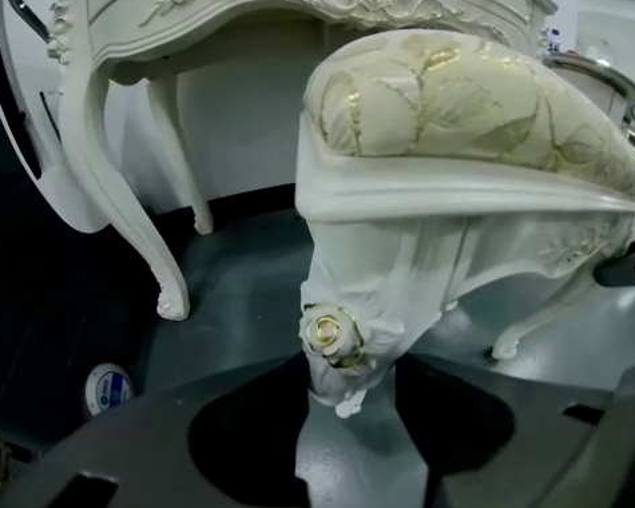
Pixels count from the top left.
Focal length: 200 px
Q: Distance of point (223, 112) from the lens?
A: ~0.435 m
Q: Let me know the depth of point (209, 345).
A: ~0.377 m
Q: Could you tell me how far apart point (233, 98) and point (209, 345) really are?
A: ~0.560 m
